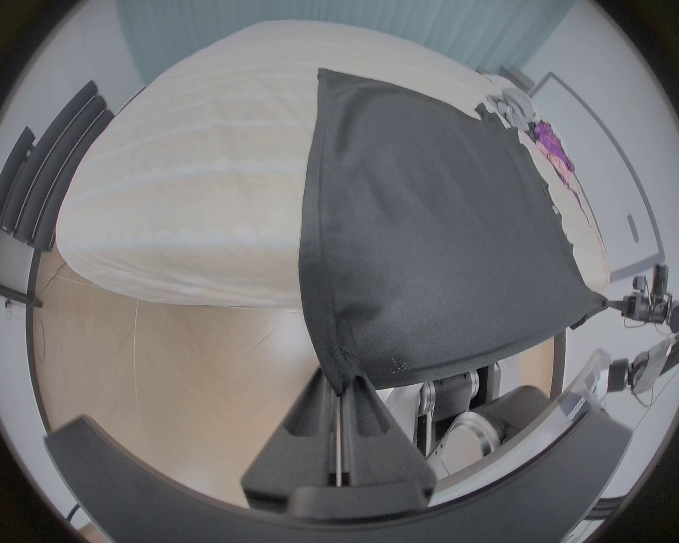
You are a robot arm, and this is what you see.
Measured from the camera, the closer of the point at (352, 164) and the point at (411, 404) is the point at (352, 164).
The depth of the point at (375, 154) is 18 cm.
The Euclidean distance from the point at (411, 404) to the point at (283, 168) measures 43 cm.
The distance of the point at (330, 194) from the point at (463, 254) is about 16 cm.
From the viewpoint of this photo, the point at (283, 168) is 17 cm away.
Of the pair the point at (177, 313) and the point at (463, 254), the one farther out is the point at (177, 313).
